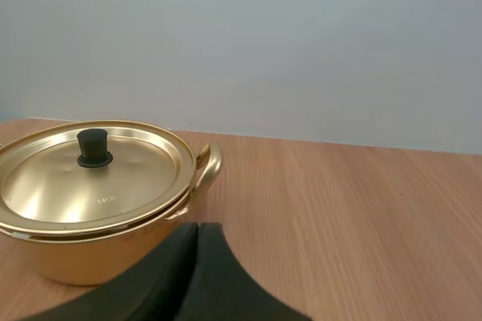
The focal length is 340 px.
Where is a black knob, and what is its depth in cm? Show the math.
Location: (93, 147)
Opposite edges: (94, 128), (95, 167)
Span in the image = sqrt((95 - 94)^2 + (167 - 128)^2) = 39 px
Actual span ≈ 3.2 cm
Depth = focal length * actual span / span in the image = 340 * 3.2 / 39 = 27.9 cm
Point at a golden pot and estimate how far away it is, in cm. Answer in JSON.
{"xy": [93, 204], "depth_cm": 23.5}
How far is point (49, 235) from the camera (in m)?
0.21
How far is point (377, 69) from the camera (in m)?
0.45
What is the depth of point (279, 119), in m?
0.49
